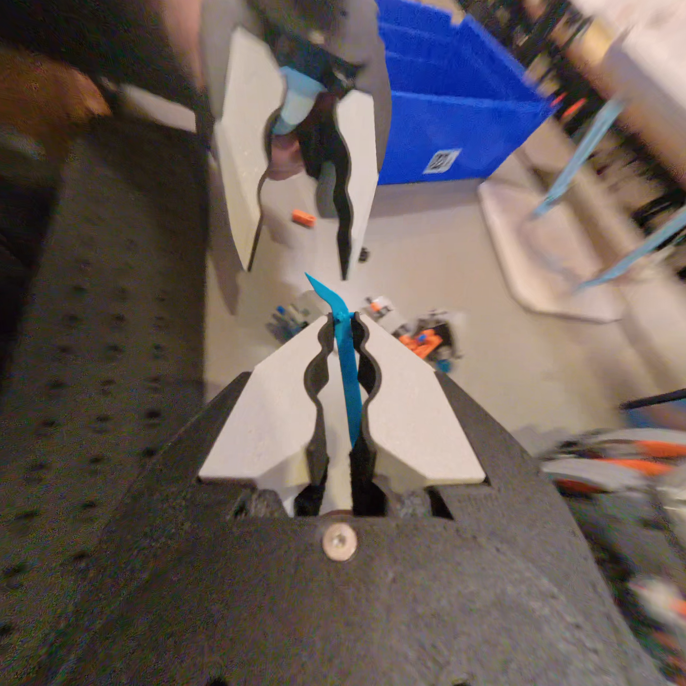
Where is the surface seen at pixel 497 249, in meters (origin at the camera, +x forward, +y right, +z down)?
(0.370, 0.199, -0.120)

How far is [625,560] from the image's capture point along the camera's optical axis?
144mm

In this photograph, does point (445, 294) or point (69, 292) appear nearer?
point (69, 292)

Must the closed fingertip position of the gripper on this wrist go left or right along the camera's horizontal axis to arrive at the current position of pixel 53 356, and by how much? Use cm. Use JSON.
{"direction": "left", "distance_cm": 16.9}

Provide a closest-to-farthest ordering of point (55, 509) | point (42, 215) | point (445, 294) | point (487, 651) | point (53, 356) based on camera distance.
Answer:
1. point (487, 651)
2. point (55, 509)
3. point (53, 356)
4. point (42, 215)
5. point (445, 294)

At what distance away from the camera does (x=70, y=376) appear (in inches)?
6.52

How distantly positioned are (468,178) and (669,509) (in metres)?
0.438

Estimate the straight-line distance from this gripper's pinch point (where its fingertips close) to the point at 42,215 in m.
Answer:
0.220

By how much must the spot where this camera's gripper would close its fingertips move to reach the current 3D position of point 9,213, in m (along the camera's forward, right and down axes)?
(0.016, -0.195, -0.061)

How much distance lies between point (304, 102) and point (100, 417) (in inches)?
8.54

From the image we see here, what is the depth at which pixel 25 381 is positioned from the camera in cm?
15.9

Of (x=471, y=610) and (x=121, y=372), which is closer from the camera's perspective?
(x=471, y=610)

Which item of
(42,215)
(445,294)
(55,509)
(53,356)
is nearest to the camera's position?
(55,509)

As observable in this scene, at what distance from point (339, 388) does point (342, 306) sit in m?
0.107

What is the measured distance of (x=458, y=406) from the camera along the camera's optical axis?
3.21 inches

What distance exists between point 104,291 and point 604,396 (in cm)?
46.1

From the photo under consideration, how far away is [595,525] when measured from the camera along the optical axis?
0.157 m

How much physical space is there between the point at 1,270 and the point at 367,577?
9.30 inches

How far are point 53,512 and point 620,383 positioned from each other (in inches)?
19.30

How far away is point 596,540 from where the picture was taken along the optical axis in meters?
0.157

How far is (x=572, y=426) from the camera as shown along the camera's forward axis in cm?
27.7

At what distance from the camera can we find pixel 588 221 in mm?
476

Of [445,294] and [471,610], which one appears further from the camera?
[445,294]

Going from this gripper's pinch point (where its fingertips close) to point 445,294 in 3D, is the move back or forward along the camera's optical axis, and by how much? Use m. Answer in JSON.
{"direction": "forward", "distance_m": 0.157}

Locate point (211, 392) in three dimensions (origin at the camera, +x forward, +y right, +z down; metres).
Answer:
(0.203, -0.093, 0.035)

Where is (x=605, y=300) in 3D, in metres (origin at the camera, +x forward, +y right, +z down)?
(0.381, 0.348, -0.056)

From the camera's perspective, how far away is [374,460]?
7.1 centimetres
